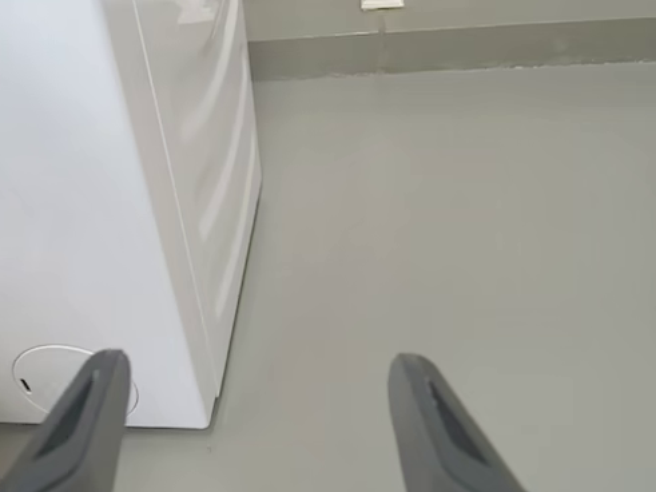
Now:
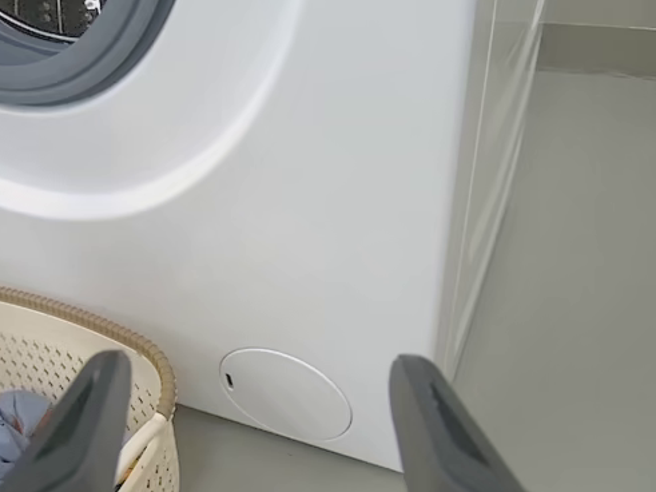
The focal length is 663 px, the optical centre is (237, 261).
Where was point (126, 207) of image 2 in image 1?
out of view
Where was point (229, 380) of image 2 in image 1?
[24, 384]
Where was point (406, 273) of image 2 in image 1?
[127, 252]
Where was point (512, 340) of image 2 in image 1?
[270, 303]
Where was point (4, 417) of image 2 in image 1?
out of view
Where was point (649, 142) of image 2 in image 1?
[368, 124]
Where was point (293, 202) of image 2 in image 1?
[22, 211]
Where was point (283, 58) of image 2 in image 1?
out of view
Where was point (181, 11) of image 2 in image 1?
out of view
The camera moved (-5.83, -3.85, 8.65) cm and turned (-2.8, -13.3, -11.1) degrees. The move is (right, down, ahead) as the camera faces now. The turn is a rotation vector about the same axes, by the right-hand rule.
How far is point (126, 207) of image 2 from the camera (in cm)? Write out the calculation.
In image 1: out of view, so can't triangulate
Estimated depth ≈ 42.9 cm
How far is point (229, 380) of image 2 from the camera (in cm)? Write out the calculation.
In image 1: (24, 384)
Lens distortion: small
Corrected for the turn = (24, 384) rotated by (2.8, 13.3, 11.1) degrees = (169, 319)
Disparity in y = 319 − 380 = -61 px
Pixels from centre = 319 − 261 = 58 px
Depth = (focal length × move down − pixels from centre × move ahead) ÷ disparity = (663 × (-3.85) − 58 × 8.65) ÷ (-61) = (-2552.55 − 501.7) ÷ (-61) = -3054.25 ÷ (-61) = 50.1 cm
